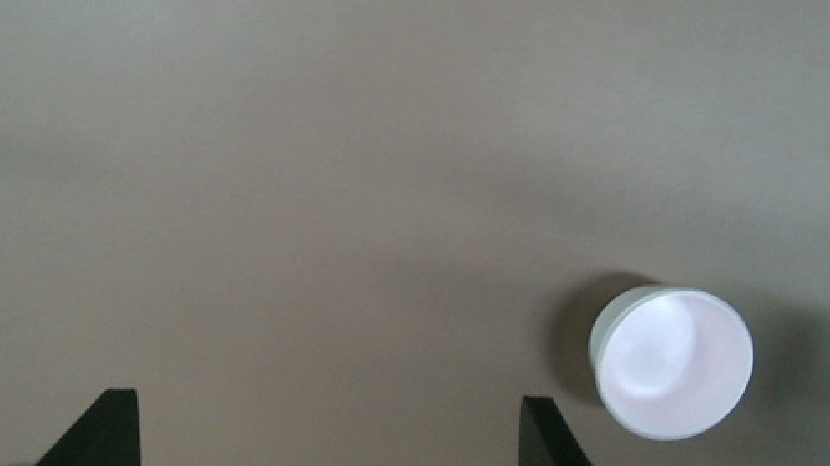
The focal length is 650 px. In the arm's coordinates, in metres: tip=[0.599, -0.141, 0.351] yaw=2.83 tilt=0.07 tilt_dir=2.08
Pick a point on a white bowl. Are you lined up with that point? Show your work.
White bowl: pixel (668, 346)
Going straight down, the gripper lands at: (336, 209)
Offset right in the picture ~ 0.265 m
Offset up in the picture ~ -0.116 m
Picture right, in the arm's axes = (cos(yaw), sin(yaw)) = (cos(2.83), sin(2.83)) = (-0.952, 0.307)
Picture up, in the arm's axes = (-sin(yaw), cos(yaw)) = (-0.307, -0.952)
Move = offset right * picture right + offset up * picture up = 0.265 * (-0.952, 0.307) + (-0.116) * (-0.307, -0.952) = (-0.217, 0.192) m
New position = tip + move = (0.599, -0.141) + (-0.217, 0.192) = (0.382, 0.051) m
Distance to move = sqrt((-0.217)**2 + 0.192**2) = 0.290 m
Lined up (within 0.02 m)? 0.290 >= 0.02, so no
